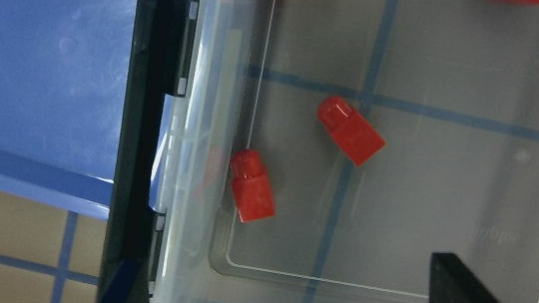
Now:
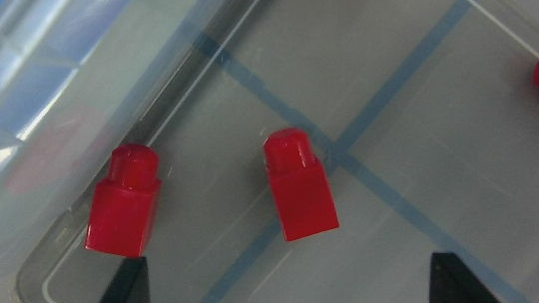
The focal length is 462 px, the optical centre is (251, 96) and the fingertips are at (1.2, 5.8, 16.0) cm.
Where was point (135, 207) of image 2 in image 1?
[259, 187]
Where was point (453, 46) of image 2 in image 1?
out of view
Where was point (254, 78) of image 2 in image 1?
[291, 77]
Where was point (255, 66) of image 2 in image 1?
[288, 69]
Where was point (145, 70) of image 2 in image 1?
[228, 106]
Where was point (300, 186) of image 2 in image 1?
[351, 130]
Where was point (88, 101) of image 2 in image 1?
[213, 139]
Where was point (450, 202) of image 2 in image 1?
[460, 94]
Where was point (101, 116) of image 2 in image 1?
[218, 143]
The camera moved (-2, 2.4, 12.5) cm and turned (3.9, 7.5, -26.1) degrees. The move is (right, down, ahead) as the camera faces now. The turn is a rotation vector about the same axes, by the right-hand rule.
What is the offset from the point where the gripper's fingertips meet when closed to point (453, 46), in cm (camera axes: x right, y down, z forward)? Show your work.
Match in image 1: out of view, so can't triangulate
Depth ~ 27.0 cm
Right of the camera = (x - centre x) * depth / focal length = (453 - 251) * 27.0 / 462 = 11.8 cm
Down from the camera = (y - centre y) * depth / focal length = (46 - 96) * 27.0 / 462 = -2.9 cm
Offset = (right, down, depth) - fingertips = (11.8, -2.9, 27.0) - (1.2, 5.8, 16.0) = (10.6, -8.7, 11.0) cm
Between the fingers? no
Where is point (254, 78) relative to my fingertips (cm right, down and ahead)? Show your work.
Match in image 1: (291, 77)
Lens distortion: small
Without the rotation = (291, 77) rotated by (-3.9, -7.5, 26.1) degrees = (230, 113)
Parallax in y = 113 - 78 = 35 px
Pixels from centre = 113 - 96 = 17 px
Depth = (focal length * move down - pixels from centre * move ahead) / parallax = (462 * 2.4 - 17 * 12.5) / 35 = (1108.8 - 212.5) / 35 = 896.3 / 35 = 25.6 cm
Right of the camera = (x - centre x) * depth / focal length = (254 - 251) * 25.6 / 462 = 0.2 cm
Down from the camera = (y - centre y) * depth / focal length = (78 - 96) * 25.6 / 462 = -1.0 cm
Offset = (right, down, depth) - fingertips = (0.2, -1.0, 25.6) - (1.2, 5.8, 16.0) = (-1.0, -6.8, 9.6) cm
Between the fingers? no
